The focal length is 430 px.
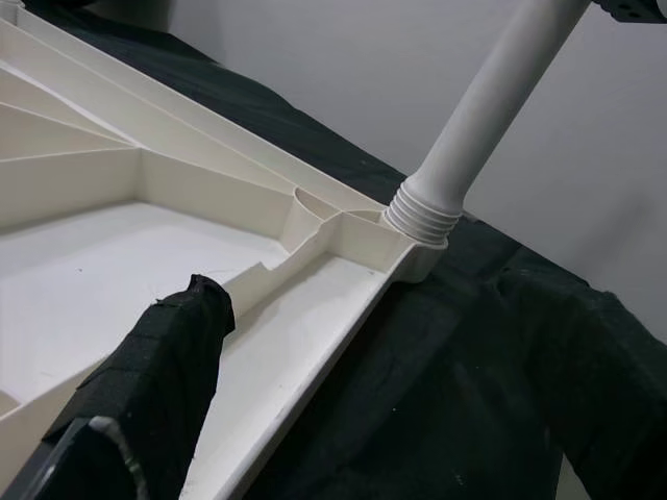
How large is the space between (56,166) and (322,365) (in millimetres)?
174

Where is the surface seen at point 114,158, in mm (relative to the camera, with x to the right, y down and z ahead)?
(-131, -55, 251)

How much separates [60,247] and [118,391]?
186mm

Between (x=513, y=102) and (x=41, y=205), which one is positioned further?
(x=513, y=102)

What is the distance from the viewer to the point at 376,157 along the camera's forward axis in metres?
0.66

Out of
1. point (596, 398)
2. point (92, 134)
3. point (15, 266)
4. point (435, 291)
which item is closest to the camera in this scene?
point (596, 398)

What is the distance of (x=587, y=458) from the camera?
72 mm

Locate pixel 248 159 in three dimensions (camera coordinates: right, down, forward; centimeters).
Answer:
(-6.9, -7.3, 33.9)

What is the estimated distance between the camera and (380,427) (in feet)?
0.64

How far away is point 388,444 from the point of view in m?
0.19

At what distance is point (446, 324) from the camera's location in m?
0.30

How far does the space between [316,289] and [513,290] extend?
0.585 feet

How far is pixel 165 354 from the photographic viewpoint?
67mm

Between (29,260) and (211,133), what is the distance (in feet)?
0.69

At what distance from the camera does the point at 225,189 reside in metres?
0.28

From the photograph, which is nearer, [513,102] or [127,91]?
[513,102]

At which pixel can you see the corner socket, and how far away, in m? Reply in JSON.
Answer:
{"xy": [418, 224], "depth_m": 0.320}

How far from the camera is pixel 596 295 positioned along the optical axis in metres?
0.08
